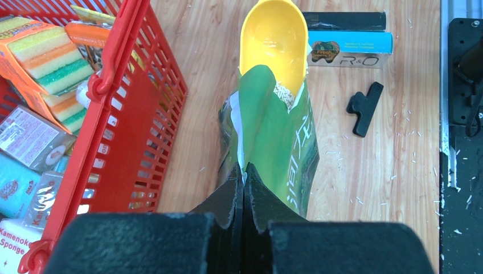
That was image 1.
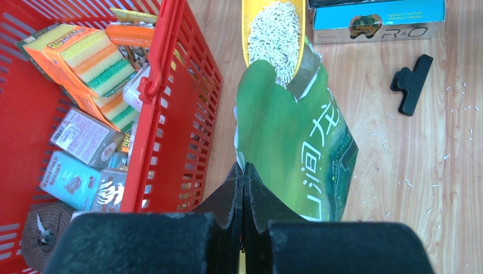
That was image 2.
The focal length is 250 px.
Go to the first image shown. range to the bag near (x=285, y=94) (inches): 8
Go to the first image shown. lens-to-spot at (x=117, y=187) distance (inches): 11
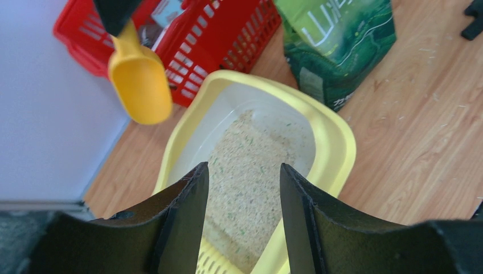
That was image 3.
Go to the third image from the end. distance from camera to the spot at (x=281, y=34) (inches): 9
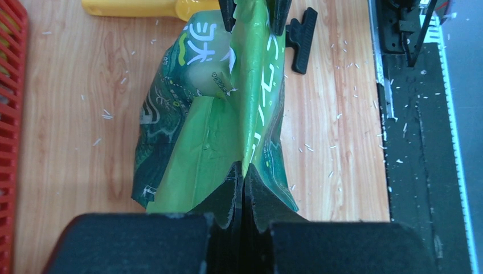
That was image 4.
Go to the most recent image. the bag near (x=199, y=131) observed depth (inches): 7
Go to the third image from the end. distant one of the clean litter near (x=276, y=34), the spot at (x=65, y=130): spot at (x=65, y=130)
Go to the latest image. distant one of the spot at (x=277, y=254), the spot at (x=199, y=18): spot at (x=199, y=18)
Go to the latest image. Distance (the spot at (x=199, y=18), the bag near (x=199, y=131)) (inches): 3
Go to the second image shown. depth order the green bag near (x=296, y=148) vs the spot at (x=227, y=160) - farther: spot at (x=227, y=160)
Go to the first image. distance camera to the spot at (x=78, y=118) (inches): 15
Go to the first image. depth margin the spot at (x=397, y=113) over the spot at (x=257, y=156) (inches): 10
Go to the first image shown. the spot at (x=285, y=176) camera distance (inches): 8
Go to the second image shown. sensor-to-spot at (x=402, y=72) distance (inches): 15
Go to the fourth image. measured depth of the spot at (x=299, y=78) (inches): 14
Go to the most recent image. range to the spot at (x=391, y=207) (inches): 14
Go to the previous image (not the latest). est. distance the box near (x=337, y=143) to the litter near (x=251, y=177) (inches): 8
